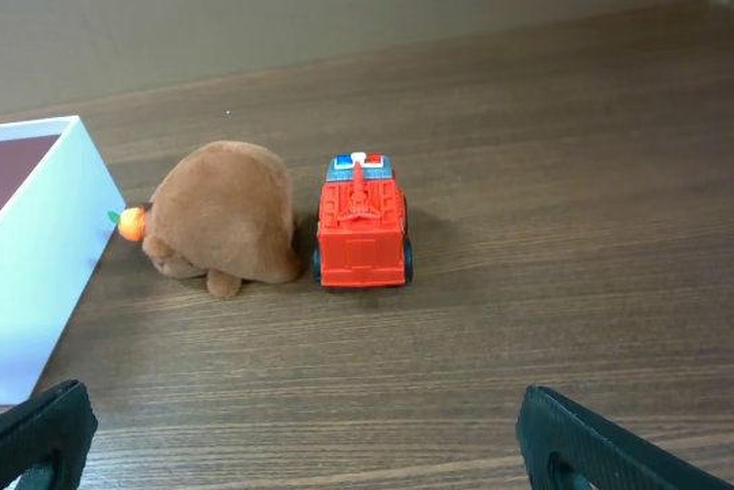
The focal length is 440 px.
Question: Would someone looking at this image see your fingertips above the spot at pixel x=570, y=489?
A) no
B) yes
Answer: B

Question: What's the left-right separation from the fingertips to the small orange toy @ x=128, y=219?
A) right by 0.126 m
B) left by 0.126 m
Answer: B

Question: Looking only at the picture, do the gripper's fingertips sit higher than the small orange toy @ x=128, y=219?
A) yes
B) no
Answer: B

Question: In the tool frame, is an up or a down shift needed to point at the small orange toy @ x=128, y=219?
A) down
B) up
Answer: A

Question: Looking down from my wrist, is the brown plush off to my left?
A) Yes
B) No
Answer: A

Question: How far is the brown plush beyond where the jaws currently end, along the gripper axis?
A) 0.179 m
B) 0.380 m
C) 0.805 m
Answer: A

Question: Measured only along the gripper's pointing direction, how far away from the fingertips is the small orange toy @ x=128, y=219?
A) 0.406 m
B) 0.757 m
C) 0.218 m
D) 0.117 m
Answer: C

